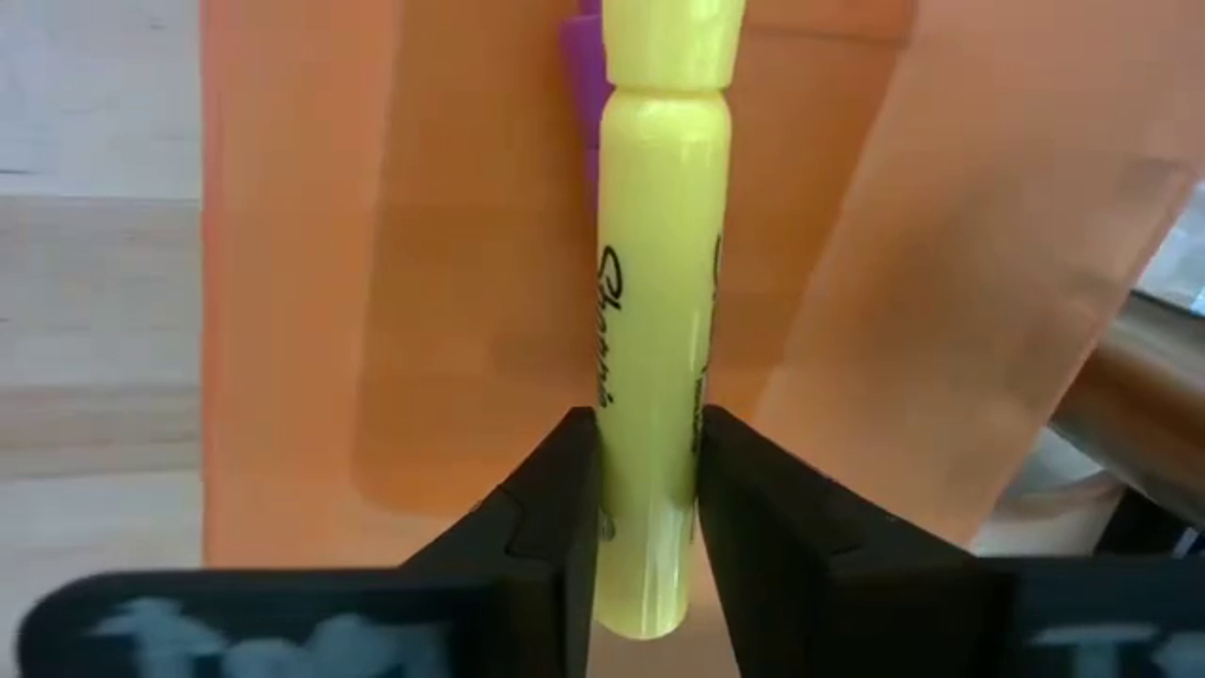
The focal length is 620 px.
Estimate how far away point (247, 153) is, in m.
0.124
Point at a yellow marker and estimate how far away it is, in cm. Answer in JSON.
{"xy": [667, 36], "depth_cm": 7.5}
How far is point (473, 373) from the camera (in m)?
0.155
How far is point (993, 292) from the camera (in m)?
0.164
